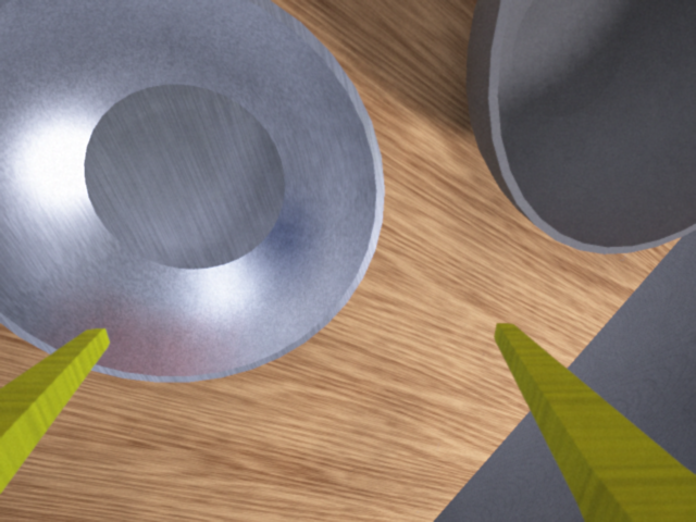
[request] What depth does the camera see the bowl at 178,183 at?
[reply] Around 6.6 inches.
[request] Taking depth into account, what's the distance between the point at 685,52 and the bowl at 178,183?
[reply] Somewhere around 8.9 inches.
[request] what depth is the point at 589,364 at
[reply] The camera is 62.4 inches from the point at 589,364.
